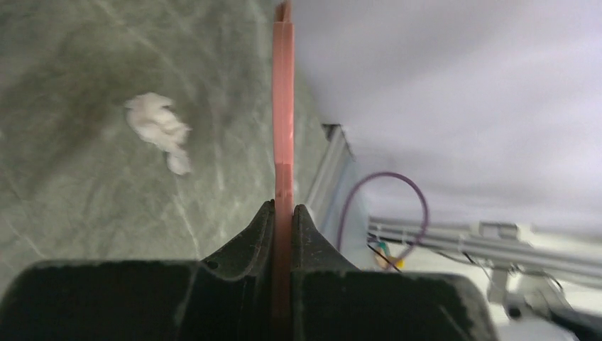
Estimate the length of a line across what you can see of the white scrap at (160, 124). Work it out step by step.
Actual size ≈ 5.7 cm
Edges: (136, 96), (188, 155)
Size in the image = sqrt((188 - 136)^2 + (155 - 96)^2) = 79 px
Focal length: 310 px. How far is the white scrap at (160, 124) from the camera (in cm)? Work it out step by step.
Depth = focal length * actual size / size in the image = 310 * 5.7 / 79 = 22.4 cm
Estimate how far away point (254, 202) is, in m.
0.32
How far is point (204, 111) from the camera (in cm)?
25.2
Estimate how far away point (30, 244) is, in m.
0.16
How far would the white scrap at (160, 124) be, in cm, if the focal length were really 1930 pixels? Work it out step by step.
Depth = focal length * actual size / size in the image = 1930 * 5.7 / 79 = 139.3 cm
